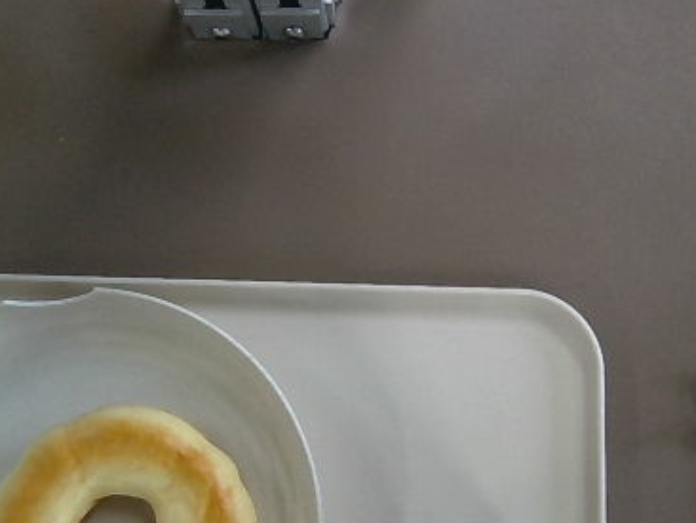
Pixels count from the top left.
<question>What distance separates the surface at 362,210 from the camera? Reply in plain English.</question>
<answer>The surface at 362,210 sits 0.392 m from the camera.</answer>
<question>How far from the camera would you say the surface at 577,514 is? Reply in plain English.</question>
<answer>From where the picture was taken, the surface at 577,514 is about 0.351 m away.</answer>
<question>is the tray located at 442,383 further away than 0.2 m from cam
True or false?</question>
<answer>True</answer>
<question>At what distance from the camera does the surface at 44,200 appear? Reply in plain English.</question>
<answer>The camera is separated from the surface at 44,200 by 0.404 m.</answer>
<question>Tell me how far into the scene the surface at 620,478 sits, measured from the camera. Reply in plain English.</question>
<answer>The range from the camera to the surface at 620,478 is 0.355 m.</answer>
